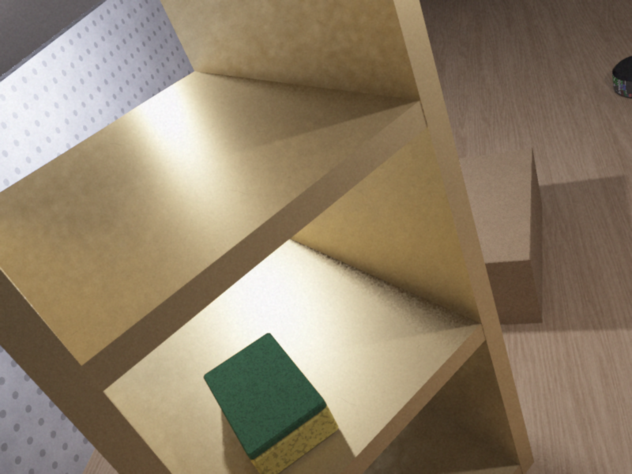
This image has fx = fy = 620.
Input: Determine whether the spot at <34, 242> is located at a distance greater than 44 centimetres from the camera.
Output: no
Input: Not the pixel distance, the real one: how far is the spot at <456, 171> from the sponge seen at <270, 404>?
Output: 18.2 centimetres
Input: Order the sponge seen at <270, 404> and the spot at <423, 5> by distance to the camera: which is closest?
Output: the sponge seen at <270, 404>
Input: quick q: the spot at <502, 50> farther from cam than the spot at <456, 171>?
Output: yes
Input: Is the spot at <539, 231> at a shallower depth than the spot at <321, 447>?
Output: no
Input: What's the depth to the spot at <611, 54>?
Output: 102.3 centimetres
